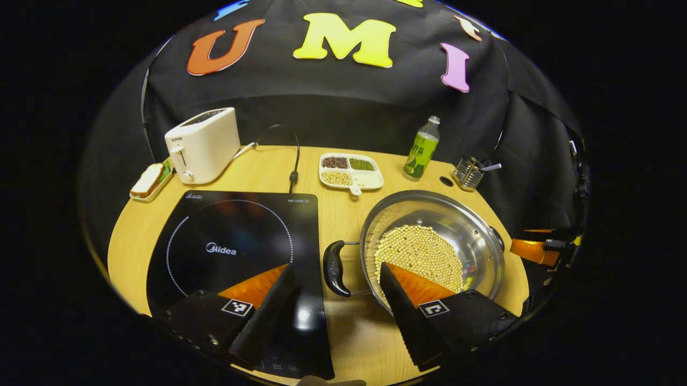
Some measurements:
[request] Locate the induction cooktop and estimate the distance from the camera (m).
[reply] (x=236, y=252), 0.178m
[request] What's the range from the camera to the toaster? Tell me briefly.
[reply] About 0.256m.
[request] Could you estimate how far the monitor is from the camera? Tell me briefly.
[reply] I don't see the monitor anywhere in the frame.
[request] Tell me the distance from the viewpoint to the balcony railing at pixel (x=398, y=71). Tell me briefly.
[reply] This image doesn't seem to have a balcony railing in it.
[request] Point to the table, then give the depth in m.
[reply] (x=343, y=214), 0.331m
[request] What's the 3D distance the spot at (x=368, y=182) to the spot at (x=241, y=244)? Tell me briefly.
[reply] Looks like 0.314m.
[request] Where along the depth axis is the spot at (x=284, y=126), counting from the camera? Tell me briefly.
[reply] I'd estimate 0.539m.
